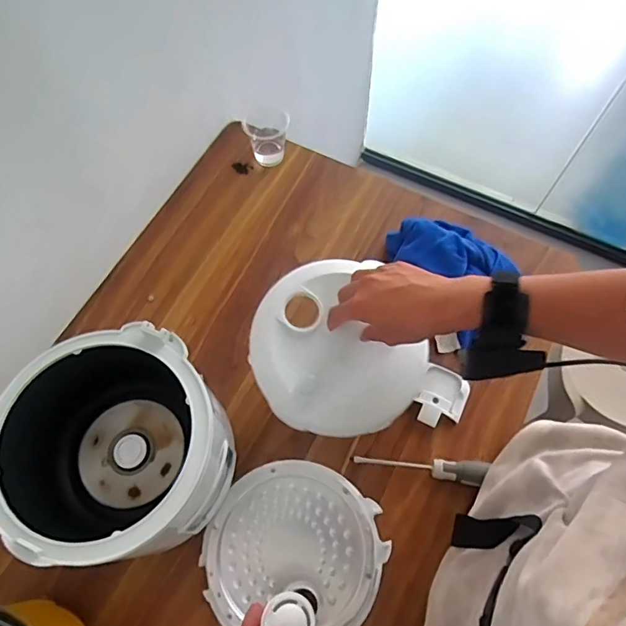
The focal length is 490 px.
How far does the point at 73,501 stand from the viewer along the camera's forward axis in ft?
1.716

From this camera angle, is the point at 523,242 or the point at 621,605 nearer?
the point at 621,605

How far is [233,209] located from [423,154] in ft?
3.385

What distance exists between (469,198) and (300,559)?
4.530ft

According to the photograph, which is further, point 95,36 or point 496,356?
point 95,36

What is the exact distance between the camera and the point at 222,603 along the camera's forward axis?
52.6cm

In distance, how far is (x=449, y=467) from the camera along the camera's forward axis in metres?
0.578

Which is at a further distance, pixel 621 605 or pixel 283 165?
pixel 283 165

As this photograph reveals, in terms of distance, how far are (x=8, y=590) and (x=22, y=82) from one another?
633 mm

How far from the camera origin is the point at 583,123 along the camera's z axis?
1.235 metres

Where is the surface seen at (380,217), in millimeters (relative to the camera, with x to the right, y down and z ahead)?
(104, -148, 754)

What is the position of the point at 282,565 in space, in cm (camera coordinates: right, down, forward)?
(-3.4, 28.4, 54.9)

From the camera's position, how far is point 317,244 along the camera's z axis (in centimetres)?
74.0

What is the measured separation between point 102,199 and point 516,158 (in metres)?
1.182

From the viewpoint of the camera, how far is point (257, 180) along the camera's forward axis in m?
0.801

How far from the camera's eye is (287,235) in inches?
29.05

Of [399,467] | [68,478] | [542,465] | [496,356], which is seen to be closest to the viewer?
[496,356]

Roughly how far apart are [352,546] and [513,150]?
1261 millimetres

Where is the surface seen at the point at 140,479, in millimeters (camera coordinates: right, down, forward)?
(-184, 177, 519)

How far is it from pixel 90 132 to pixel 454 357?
2.013 ft

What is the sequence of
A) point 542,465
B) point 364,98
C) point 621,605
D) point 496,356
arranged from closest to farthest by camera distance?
1. point 621,605
2. point 496,356
3. point 542,465
4. point 364,98

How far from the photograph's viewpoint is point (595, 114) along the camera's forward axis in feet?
3.913

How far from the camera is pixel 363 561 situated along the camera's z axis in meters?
0.545
